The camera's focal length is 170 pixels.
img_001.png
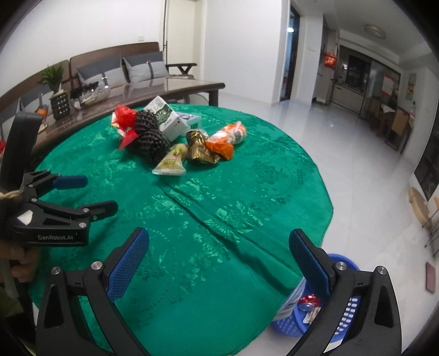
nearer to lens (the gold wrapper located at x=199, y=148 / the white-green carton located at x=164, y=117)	The gold wrapper
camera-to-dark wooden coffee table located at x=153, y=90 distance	702 millimeters
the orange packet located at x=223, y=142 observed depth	272 millimeters
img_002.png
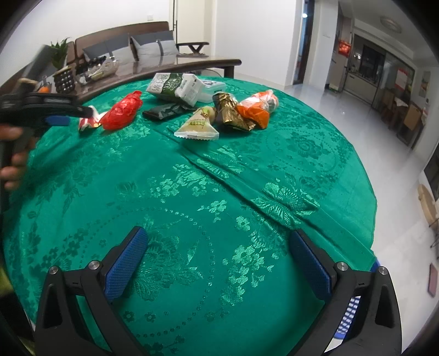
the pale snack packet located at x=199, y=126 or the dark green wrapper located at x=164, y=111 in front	The pale snack packet
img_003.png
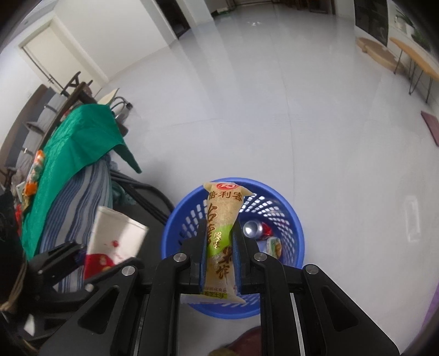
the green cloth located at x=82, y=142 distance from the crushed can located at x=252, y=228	422 millimeters
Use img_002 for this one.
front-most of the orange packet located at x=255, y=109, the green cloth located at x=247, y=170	The green cloth
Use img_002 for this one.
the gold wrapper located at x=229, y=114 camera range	199 millimeters
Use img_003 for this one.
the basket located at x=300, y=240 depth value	232 millimeters
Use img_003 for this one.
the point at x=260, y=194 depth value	307 millimeters
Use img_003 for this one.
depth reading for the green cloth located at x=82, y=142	210 millimeters
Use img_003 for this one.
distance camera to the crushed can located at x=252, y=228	420 millimeters
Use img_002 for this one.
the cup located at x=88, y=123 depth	207 millimeters
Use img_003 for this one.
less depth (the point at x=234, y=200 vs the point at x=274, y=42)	The point at x=234, y=200
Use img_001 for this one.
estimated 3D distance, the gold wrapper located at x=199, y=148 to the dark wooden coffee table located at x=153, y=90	660 millimeters
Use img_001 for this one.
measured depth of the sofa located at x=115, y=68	1388 millimeters
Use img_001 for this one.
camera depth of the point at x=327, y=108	3089 millimeters
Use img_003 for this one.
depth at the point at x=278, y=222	363 millimeters
